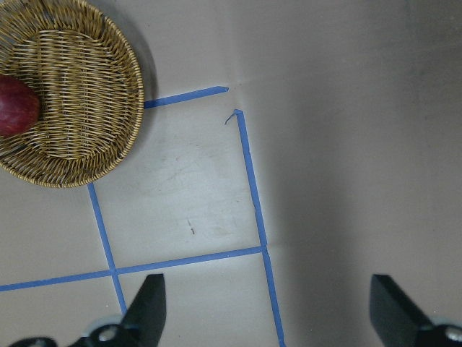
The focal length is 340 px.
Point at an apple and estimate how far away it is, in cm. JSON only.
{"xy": [19, 104], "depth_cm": 42.1}
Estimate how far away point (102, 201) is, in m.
0.50
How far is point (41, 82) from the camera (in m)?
0.46
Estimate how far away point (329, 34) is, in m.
0.43
